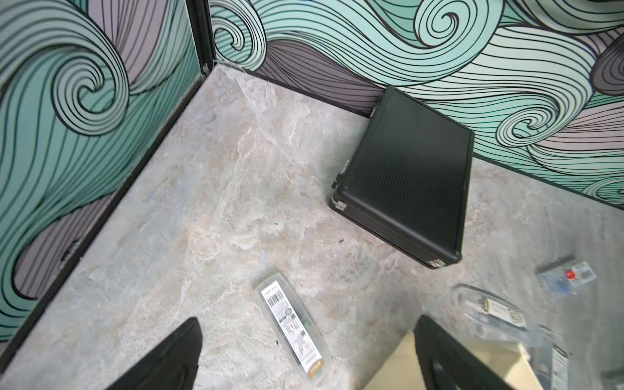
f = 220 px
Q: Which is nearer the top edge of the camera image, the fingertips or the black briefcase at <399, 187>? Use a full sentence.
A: The black briefcase at <399, 187> is closer to the top edge than the fingertips.
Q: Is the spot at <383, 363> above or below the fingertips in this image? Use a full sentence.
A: In the image, the spot at <383, 363> is below the fingertips.
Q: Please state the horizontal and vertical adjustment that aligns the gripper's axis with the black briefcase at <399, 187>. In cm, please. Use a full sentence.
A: The alignment correction needed for the black briefcase at <399, 187> in the gripper's own frame is 15.0 cm right and 5.7 cm down.
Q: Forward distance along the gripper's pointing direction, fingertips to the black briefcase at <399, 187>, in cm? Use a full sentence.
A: Only counting the approach direction, the black briefcase at <399, 187> is forward of the fingertip plane by 26.3 cm.
